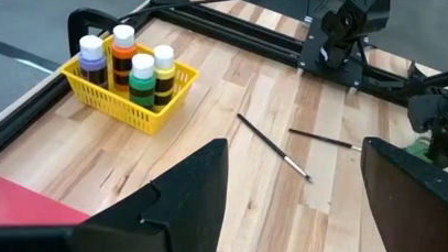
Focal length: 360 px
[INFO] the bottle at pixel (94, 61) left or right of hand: Left.
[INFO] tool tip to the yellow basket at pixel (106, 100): 42.8 centimeters.
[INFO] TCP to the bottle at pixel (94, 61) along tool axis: 34.9 centimeters.
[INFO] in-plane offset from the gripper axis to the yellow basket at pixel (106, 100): 22.8 centimeters to the left, 11.5 centimeters down.
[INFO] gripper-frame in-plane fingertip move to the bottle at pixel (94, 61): 23.8 centimeters to the left, 6.2 centimeters down.
